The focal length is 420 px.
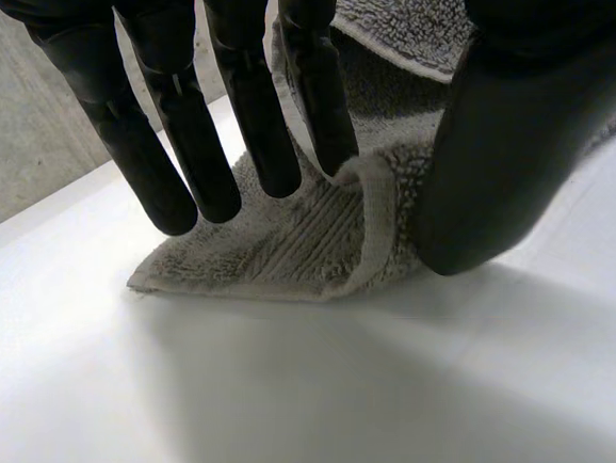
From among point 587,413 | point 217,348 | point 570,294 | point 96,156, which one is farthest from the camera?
point 96,156

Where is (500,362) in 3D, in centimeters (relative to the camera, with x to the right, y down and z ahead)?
(7.6, 5.2, 16.6)

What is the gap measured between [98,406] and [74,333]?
0.069 metres

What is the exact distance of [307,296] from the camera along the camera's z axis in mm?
218

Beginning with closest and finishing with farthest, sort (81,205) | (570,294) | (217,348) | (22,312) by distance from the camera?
1. (570,294)
2. (217,348)
3. (22,312)
4. (81,205)

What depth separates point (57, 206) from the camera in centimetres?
44.7

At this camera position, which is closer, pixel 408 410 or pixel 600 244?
pixel 408 410

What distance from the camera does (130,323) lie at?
24.5cm

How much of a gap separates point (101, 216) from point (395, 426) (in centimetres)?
32.8

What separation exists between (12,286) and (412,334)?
312mm

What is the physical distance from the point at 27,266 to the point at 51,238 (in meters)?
0.038

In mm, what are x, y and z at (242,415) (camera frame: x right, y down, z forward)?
(-28, 79, 178)

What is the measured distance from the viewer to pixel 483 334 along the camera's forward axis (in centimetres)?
17.7

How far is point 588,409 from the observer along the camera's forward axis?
145 millimetres

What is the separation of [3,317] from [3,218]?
0.242 metres

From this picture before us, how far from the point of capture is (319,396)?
0.176 metres

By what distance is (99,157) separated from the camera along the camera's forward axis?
52.9cm

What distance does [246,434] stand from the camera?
0.560 feet

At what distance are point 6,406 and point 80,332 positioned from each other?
0.051 meters

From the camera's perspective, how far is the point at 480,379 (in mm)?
163

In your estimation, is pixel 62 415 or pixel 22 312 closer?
pixel 62 415

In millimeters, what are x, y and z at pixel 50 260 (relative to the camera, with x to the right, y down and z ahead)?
(-212, 24, 338)
